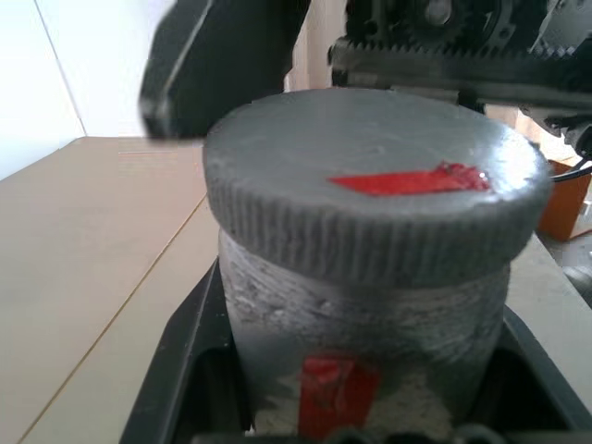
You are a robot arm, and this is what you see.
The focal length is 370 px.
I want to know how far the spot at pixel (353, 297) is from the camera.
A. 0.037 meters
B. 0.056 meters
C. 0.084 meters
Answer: B. 0.056 meters
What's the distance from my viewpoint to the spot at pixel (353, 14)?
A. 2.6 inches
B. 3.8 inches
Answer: B. 3.8 inches
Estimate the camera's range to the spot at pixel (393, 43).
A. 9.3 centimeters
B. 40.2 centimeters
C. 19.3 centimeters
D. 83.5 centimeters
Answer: A. 9.3 centimeters
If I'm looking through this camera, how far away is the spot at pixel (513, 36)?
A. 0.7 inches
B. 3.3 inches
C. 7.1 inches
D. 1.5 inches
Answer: B. 3.3 inches
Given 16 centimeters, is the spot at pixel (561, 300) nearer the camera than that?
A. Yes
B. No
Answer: B. No
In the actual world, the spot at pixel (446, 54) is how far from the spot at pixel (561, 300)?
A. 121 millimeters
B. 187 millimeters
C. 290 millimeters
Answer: C. 290 millimeters
